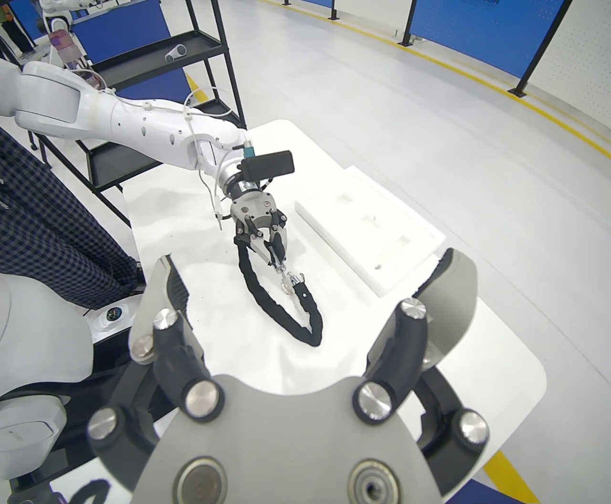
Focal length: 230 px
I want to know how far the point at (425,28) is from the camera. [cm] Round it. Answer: 247 cm.
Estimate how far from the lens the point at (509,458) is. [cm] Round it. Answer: 79 cm.
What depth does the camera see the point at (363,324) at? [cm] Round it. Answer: 45 cm.
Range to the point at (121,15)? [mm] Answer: 1159 mm.
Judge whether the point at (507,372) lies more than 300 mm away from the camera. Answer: Yep.
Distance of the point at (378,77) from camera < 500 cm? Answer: Yep.
